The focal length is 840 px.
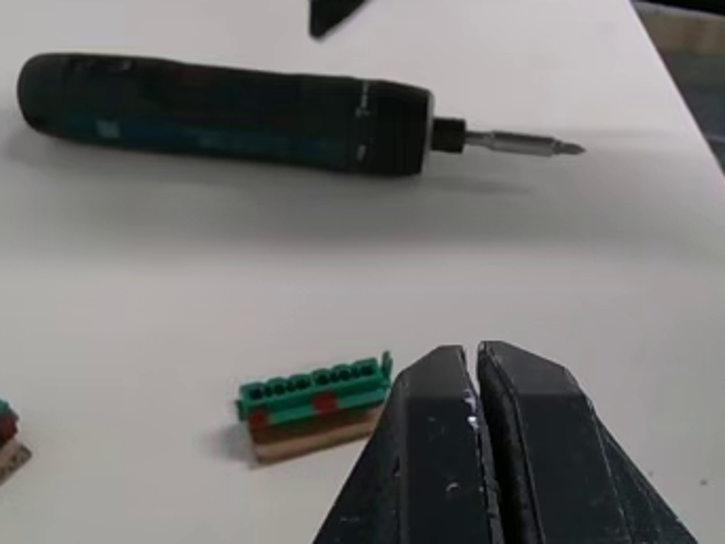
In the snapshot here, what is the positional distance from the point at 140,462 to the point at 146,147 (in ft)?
0.502

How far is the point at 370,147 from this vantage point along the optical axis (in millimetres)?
323

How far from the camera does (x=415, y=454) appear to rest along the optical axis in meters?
0.070

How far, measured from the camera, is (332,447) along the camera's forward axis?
23.8cm

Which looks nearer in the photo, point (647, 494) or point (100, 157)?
point (647, 494)

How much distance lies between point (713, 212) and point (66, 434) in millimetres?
259

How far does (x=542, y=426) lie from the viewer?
0.233 ft

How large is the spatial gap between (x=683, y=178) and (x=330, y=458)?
0.210 m

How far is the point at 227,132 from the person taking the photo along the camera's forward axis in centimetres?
32.9

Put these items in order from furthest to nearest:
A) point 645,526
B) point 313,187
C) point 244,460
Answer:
point 313,187
point 244,460
point 645,526

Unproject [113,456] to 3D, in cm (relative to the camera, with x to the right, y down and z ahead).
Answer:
(-7.0, 5.2, 23.4)

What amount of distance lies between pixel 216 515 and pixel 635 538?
17.6 cm

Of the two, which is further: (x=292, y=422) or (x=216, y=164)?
(x=216, y=164)

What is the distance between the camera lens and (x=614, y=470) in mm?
67

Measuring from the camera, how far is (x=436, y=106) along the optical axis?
38.5 centimetres

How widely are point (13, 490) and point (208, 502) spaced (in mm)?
53

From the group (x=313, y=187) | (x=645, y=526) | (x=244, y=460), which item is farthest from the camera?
(x=313, y=187)

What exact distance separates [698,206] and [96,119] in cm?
24.6

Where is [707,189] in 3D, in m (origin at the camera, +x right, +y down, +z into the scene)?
(0.146, -0.035, 0.347)

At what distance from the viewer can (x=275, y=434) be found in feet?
0.773

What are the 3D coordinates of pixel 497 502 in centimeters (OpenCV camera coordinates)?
(1.1, 1.9, 6.6)

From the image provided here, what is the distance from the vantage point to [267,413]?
0.231 m

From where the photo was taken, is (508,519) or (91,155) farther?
(91,155)
